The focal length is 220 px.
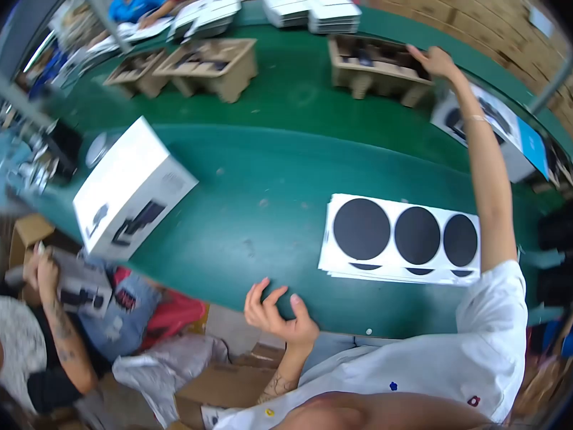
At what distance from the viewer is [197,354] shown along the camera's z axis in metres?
0.68

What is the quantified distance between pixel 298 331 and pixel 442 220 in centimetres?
30.3

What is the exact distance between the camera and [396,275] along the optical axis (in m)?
0.31

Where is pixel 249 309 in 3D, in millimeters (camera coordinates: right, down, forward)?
(-55, 142, 306)

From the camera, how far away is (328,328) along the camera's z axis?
31.8 centimetres

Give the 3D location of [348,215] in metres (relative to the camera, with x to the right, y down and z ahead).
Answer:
(0.095, 0.000, 0.329)

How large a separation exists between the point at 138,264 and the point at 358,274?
43.4 cm

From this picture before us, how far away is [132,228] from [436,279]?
53.7 centimetres

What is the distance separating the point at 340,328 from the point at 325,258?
0.404 ft

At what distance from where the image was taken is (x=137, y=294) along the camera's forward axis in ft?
1.74

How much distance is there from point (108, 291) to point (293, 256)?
1.974 ft

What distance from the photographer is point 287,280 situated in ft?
1.16

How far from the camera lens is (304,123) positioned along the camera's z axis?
1.419ft

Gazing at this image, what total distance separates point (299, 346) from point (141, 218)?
34.7 cm

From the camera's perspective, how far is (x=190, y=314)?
0.95 meters

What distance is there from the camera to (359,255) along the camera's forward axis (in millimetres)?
313

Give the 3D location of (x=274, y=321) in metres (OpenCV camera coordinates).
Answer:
(-0.016, 0.149, 0.284)

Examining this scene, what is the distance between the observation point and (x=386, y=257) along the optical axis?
0.31 m
